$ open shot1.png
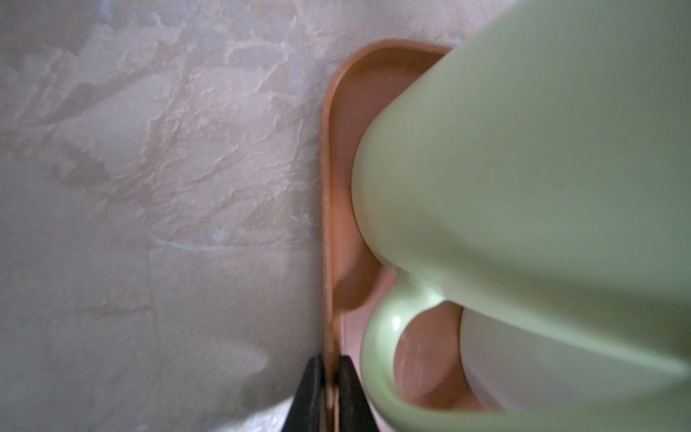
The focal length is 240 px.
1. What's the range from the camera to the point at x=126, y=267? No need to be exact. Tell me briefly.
83 mm, roughly.
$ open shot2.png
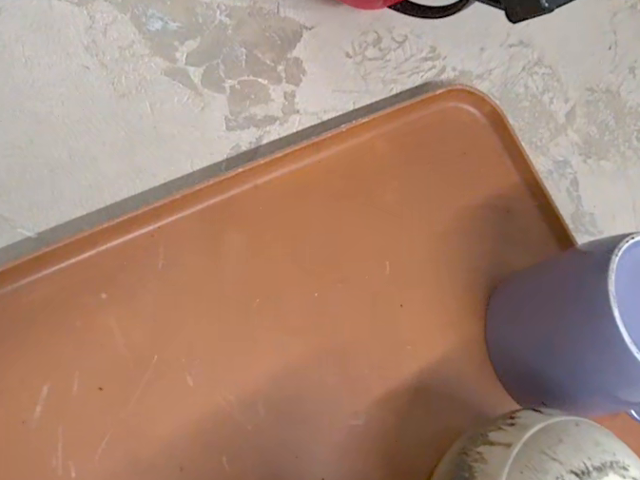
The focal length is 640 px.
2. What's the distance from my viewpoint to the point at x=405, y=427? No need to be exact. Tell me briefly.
Roughly 343 mm from the viewpoint.
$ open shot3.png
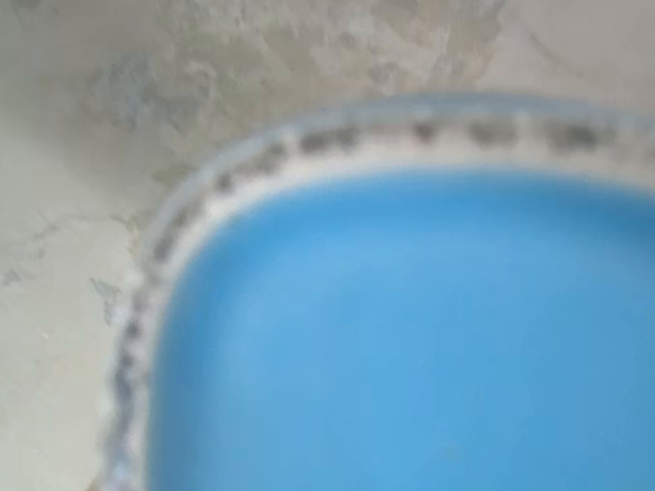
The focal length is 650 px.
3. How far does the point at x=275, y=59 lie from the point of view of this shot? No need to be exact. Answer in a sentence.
It's about 373 mm away.
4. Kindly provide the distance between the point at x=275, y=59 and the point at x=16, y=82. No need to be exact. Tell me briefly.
166 mm
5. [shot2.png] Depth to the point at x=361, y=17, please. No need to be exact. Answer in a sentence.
I'd estimate 426 mm.
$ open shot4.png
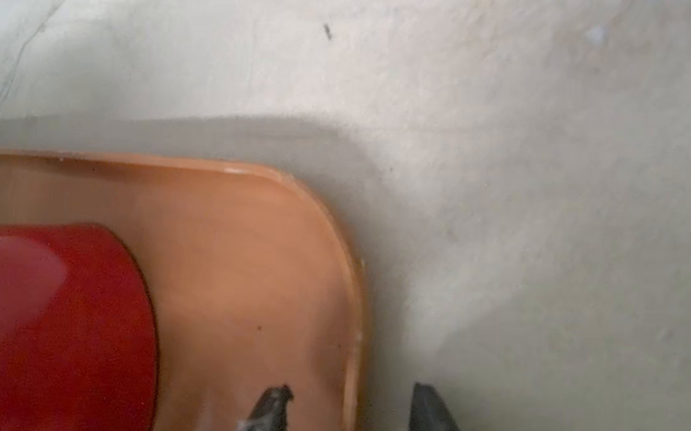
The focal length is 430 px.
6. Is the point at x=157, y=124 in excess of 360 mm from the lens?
No.
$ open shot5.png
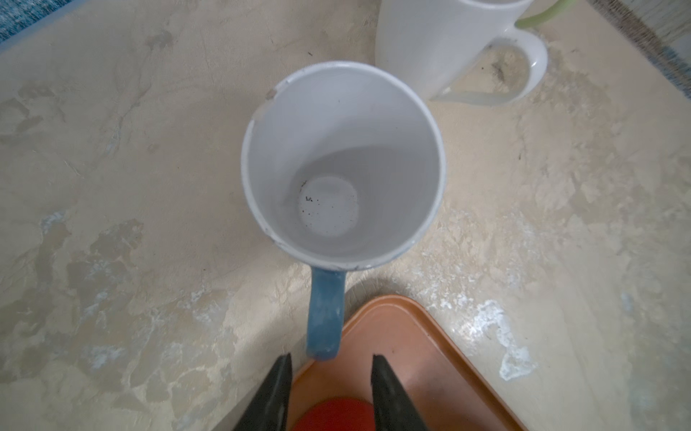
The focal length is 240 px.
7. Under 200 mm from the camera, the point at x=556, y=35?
No.
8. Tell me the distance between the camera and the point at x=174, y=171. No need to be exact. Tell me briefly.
Roughly 194 mm from the viewpoint.
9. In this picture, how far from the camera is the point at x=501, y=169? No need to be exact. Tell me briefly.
216 mm from the camera.
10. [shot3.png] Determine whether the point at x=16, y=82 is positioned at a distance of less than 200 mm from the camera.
No.
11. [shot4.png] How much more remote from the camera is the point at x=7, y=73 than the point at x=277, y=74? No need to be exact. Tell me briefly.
by 77 mm
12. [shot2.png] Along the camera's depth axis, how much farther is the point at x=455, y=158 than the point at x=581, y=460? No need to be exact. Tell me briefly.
141 mm behind.
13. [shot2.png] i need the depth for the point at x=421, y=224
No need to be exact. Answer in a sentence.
I'd estimate 388 mm.
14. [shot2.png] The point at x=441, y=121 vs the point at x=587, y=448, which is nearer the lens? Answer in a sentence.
It looks like the point at x=587, y=448 is nearer.
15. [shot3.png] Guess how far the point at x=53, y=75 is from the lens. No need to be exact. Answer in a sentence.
The depth is 427 mm.
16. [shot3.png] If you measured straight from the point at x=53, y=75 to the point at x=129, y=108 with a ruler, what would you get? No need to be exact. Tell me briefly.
Approximately 61 mm.
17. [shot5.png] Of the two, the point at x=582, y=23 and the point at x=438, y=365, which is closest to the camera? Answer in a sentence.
The nearer one is the point at x=438, y=365.
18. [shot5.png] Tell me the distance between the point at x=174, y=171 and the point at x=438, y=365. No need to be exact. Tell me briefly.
Estimated: 247 mm.
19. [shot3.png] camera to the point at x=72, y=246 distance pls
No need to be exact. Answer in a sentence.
It's 379 mm away.
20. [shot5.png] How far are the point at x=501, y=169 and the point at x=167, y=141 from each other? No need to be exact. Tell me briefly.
~287 mm
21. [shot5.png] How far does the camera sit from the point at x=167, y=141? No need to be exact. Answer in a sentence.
I'd say 198 mm.
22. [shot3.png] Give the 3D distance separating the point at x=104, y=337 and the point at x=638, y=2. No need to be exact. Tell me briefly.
Best guess: 303 mm.
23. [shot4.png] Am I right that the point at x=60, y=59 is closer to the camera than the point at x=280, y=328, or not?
No.
